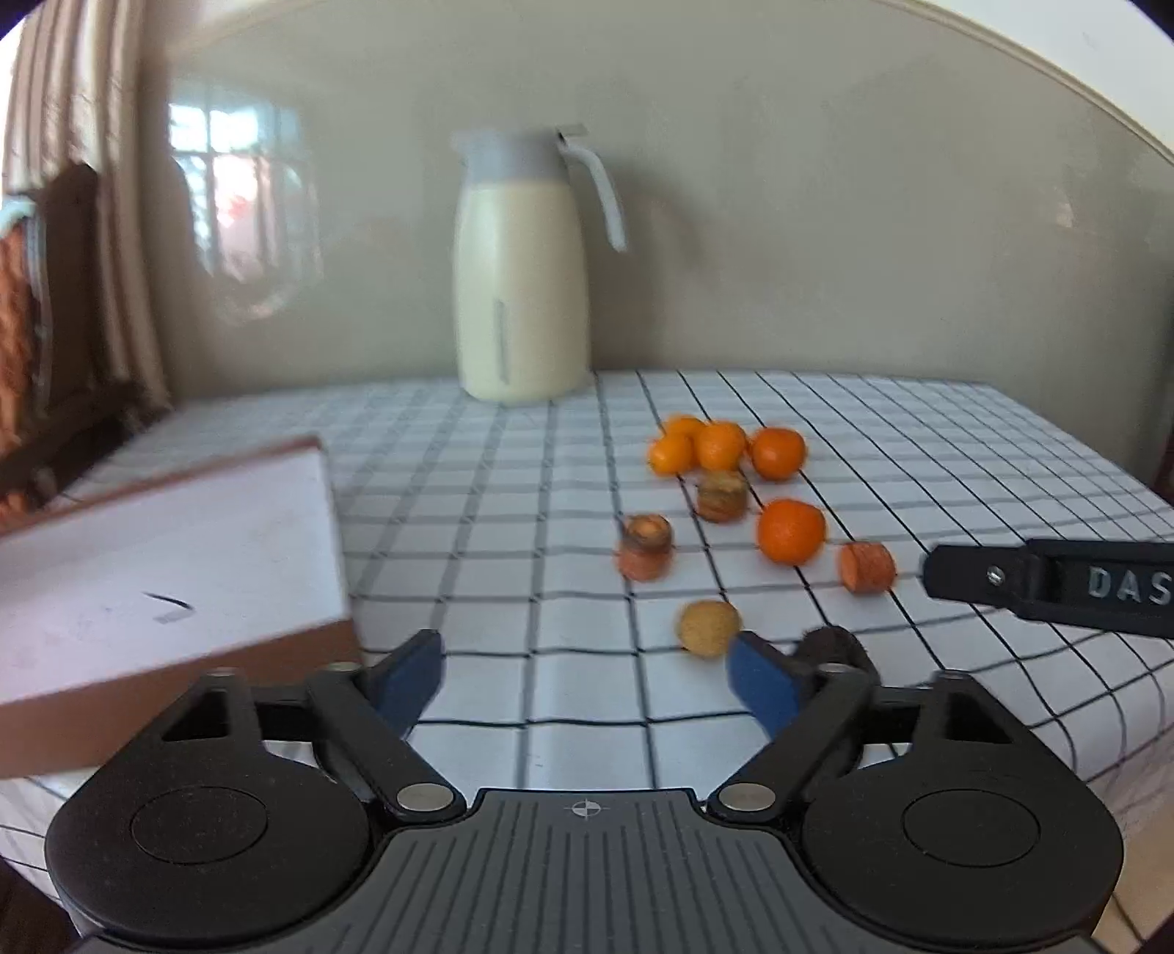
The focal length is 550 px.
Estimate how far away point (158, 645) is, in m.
0.219
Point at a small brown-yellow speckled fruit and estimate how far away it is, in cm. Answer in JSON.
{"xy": [706, 624], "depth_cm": 22.1}
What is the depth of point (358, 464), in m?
0.414
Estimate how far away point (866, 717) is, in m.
0.079
